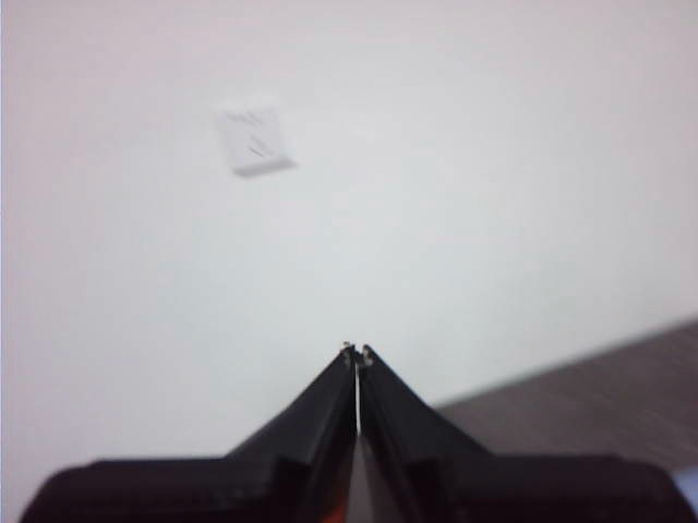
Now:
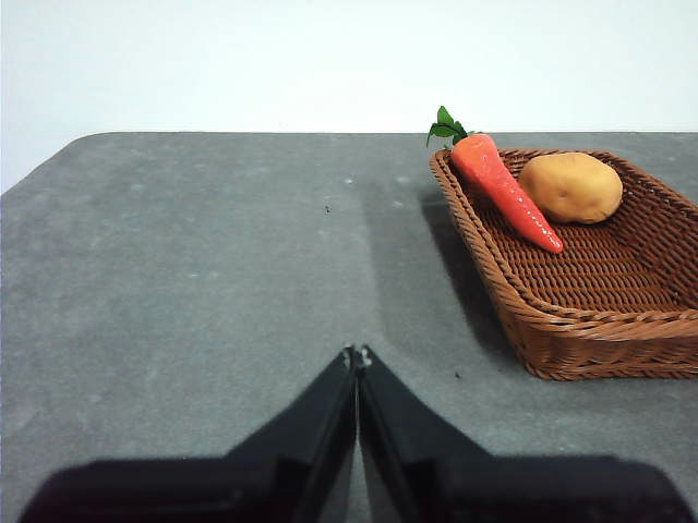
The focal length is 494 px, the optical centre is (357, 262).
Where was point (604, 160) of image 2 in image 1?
hidden
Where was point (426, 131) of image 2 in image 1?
hidden
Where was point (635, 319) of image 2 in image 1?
out of view
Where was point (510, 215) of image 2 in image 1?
out of view
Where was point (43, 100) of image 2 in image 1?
hidden
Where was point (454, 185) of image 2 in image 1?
out of view
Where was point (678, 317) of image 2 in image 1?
out of view
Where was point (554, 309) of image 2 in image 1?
out of view
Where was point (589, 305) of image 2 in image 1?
out of view
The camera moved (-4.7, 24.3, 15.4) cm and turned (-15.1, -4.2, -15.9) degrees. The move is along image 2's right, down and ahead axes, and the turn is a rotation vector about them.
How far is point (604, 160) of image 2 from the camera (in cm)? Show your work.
Match in image 1: hidden, so can't triangulate
Depth by eye ≈ 48.6 cm
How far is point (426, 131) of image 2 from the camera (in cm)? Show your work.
Match in image 1: hidden, so can't triangulate
Depth by eye ≈ 75.1 cm
